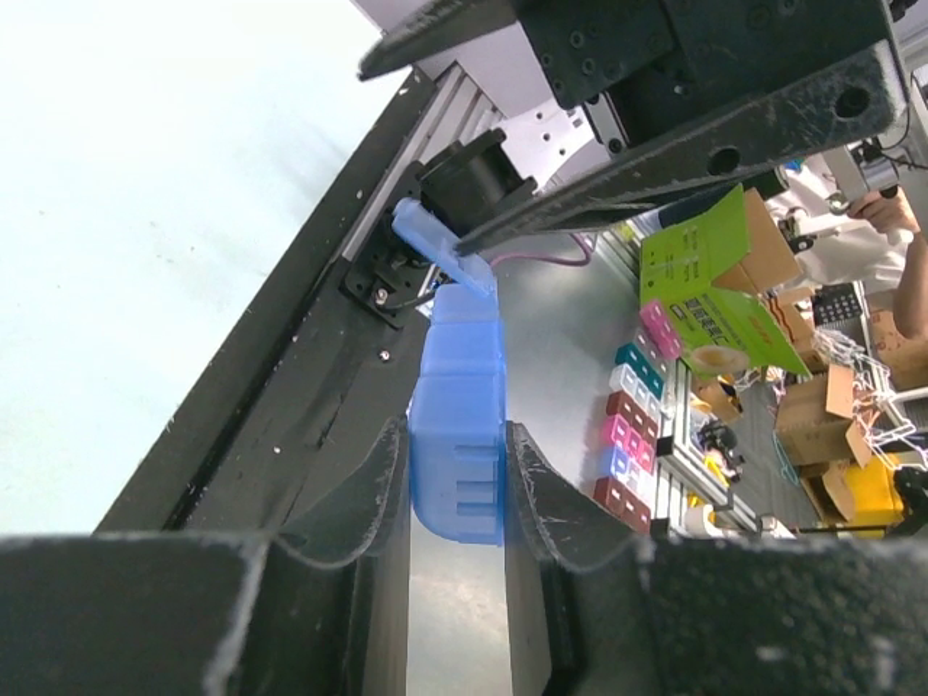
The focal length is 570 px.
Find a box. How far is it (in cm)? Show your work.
Pixel: (706, 267)
Edge pixels: (686, 222), (765, 364)
Span in the image = sqrt((765 - 686)^2 + (364 - 222)^2) = 162 px
Real span ≈ 25.1 cm
Distance from the camera = focal length * real span / span in the image = 570 * 25.1 / 162 = 88.3 cm
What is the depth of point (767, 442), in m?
3.625
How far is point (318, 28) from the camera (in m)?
0.582
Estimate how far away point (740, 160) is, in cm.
16.1
